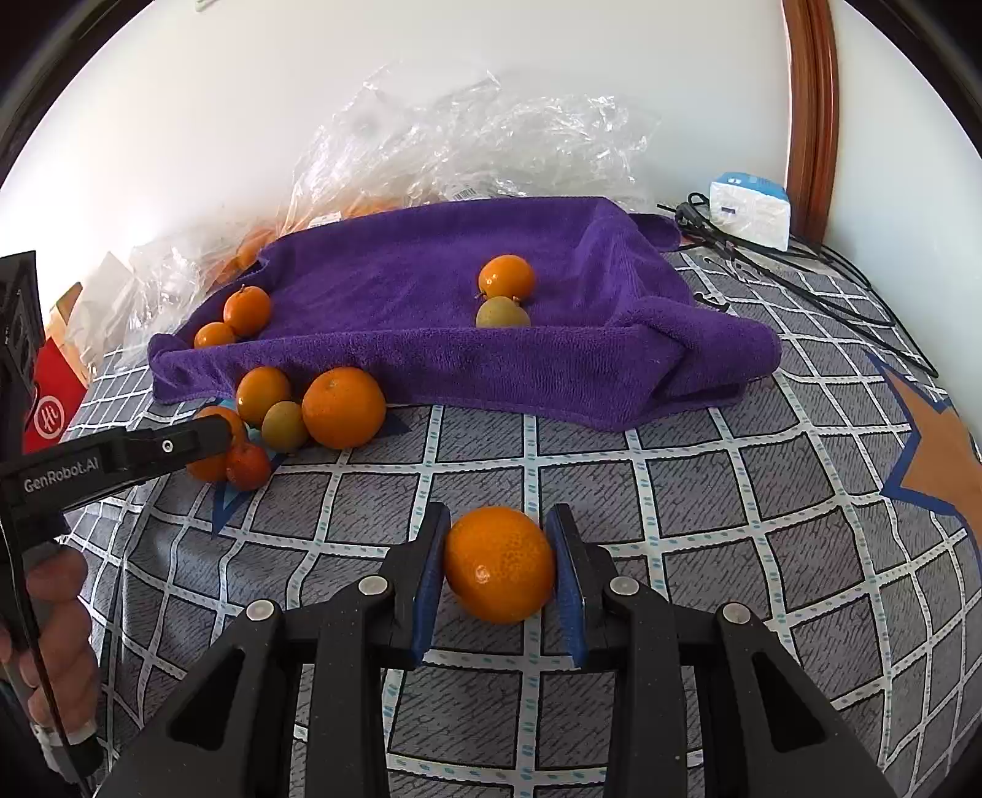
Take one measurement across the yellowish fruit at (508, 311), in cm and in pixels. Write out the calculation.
Physical size: about 2.4 cm
Endpoints: (477, 311), (526, 311)
Size in pixels = 526 - 477 = 49 px
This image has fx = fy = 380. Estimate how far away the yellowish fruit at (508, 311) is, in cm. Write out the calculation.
Depth = focal length * physical size / size in pixels = 380 * 2.4 / 49 = 18.6 cm
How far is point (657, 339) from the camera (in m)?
0.14
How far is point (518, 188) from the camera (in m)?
0.32
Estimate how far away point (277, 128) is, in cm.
34.1
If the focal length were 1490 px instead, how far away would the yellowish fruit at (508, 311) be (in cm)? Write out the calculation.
Depth = focal length * physical size / size in pixels = 1490 * 2.4 / 49 = 73.0 cm
